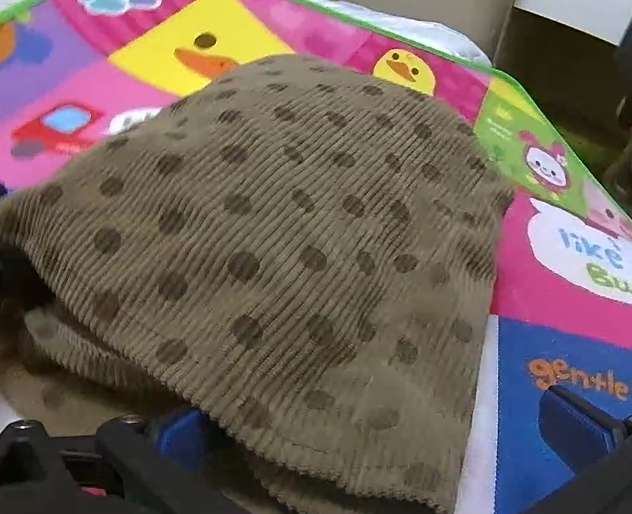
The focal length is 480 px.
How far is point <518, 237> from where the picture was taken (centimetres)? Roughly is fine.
~28 cm.
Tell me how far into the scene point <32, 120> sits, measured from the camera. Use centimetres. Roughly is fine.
~33 cm.
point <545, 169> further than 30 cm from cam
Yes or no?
Yes.
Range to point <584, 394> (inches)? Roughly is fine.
~7 in.
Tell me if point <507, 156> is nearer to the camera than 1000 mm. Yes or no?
Yes.
